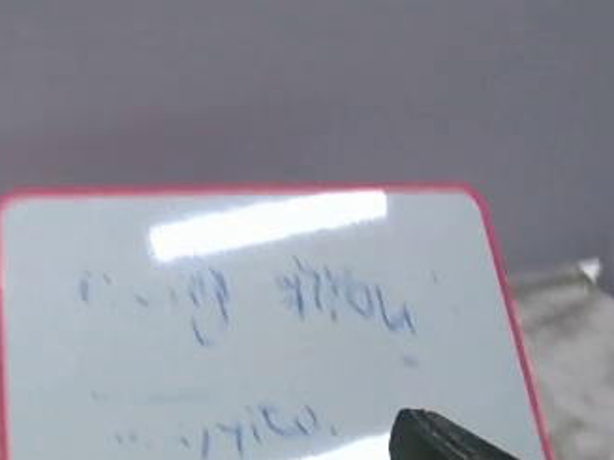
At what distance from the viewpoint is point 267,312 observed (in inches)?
25.01

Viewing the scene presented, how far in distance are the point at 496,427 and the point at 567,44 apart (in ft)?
1.283

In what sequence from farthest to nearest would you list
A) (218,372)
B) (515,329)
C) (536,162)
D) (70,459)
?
(536,162), (515,329), (218,372), (70,459)

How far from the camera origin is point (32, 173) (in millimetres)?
660

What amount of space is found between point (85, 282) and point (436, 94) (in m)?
0.386

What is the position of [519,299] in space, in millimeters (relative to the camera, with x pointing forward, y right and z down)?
(937, 230, 79)

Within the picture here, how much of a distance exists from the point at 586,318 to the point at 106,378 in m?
0.566

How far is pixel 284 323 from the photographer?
0.635 metres

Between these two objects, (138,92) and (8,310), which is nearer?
(8,310)

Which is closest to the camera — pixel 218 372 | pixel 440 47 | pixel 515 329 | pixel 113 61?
pixel 218 372

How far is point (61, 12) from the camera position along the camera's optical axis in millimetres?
604

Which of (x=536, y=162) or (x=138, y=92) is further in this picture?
(x=536, y=162)

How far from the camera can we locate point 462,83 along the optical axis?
81.0 centimetres

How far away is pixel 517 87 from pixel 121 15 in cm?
40.4

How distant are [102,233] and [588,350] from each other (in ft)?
1.725

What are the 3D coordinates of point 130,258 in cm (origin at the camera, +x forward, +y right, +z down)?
(62.0, -13.7, 2.2)

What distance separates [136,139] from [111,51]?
7.9 centimetres

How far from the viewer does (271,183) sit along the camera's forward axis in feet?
2.535

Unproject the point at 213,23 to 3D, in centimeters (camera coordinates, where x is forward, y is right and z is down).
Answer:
(66.4, -7.7, -16.3)

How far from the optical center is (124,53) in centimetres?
64.3

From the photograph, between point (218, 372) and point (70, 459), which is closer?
point (70, 459)

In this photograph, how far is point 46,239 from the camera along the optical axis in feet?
1.985

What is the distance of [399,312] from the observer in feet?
2.200
